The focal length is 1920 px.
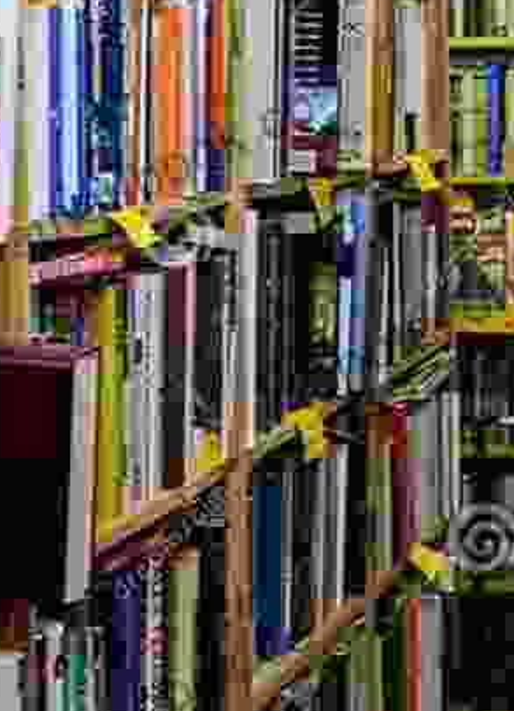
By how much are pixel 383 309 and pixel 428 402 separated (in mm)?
370

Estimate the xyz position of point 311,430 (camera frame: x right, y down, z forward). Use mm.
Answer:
(84, 116, 2955)

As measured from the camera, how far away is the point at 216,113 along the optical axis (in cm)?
252

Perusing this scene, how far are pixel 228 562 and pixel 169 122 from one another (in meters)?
0.64

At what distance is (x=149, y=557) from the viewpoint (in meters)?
2.38

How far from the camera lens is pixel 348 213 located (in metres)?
3.11

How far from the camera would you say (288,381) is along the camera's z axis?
2.90 meters

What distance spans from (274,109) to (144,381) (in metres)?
0.60

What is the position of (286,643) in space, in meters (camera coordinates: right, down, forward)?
(0.05, 0.44, 2.95)

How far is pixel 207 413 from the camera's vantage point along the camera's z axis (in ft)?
8.32

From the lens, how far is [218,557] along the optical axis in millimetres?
2620

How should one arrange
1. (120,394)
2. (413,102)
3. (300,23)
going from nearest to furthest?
1. (120,394)
2. (300,23)
3. (413,102)

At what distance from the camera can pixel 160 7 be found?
2348 millimetres

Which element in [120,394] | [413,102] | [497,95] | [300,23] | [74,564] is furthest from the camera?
[497,95]

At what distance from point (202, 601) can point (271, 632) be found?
1.12 feet

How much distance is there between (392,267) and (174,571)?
1148 millimetres

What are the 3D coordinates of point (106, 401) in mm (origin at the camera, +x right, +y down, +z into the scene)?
(-173, 52, 2206)

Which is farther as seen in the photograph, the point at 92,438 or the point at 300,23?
the point at 300,23

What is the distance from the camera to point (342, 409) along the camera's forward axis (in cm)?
327

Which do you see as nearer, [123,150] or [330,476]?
[123,150]

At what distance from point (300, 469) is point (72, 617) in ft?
2.93

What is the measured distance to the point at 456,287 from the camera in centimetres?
500

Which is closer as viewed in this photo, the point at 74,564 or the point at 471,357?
the point at 74,564
